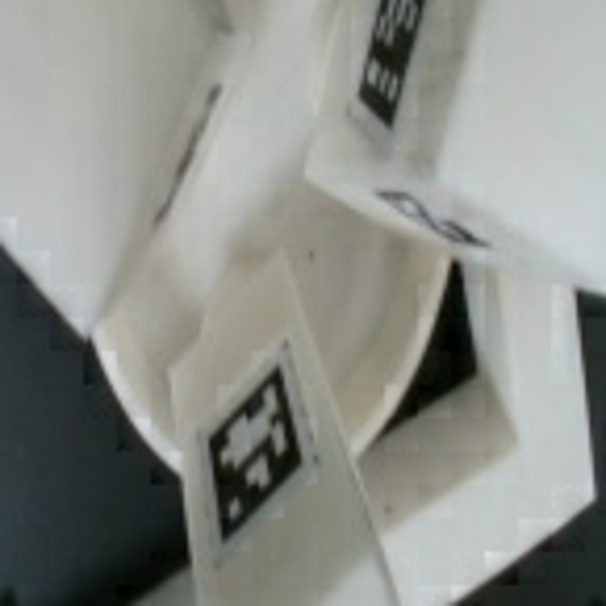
The image puts point (x=449, y=378) at a depth of 21.9 cm.
The segment joining point (x=244, y=211) and point (x=478, y=185) has a length of 9.8 cm.
The estimated depth of point (x=48, y=378) from the camera is 19.8 cm.
The segment joining point (x=449, y=378) and point (x=240, y=22) has a length of 9.5 cm.
The camera sees point (x=478, y=185) at a depth of 10.2 cm.
Comparing point (x=106, y=169) and point (x=240, y=22), the smaller distance from the camera belongs to point (x=106, y=169).
Point (x=140, y=503) is at a depth of 21.1 cm.
In camera coordinates, point (x=244, y=211) has a depth of 19.0 cm.
